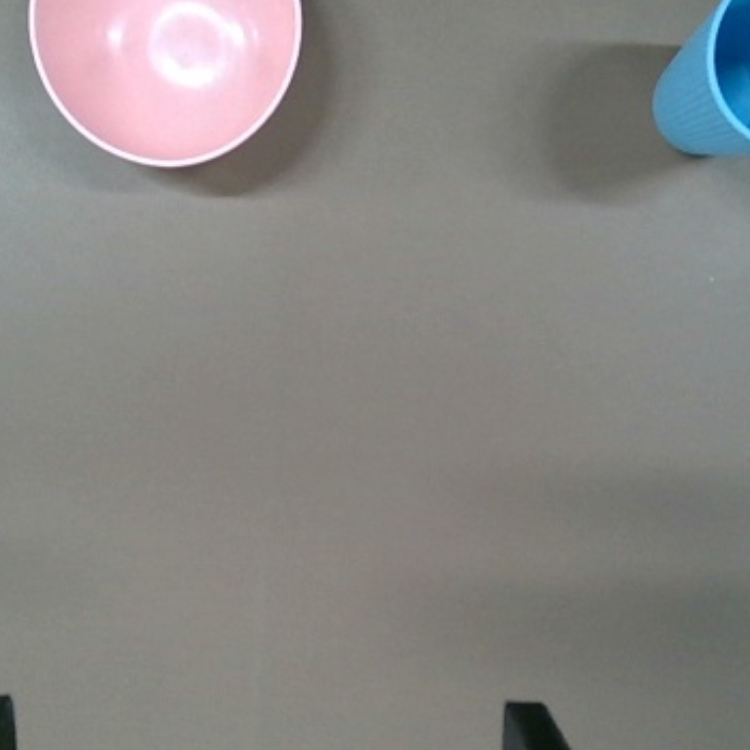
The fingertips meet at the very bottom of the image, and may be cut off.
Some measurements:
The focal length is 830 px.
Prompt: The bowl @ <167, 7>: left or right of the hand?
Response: left

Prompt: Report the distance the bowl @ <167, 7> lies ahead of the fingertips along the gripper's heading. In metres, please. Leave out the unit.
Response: 0.312

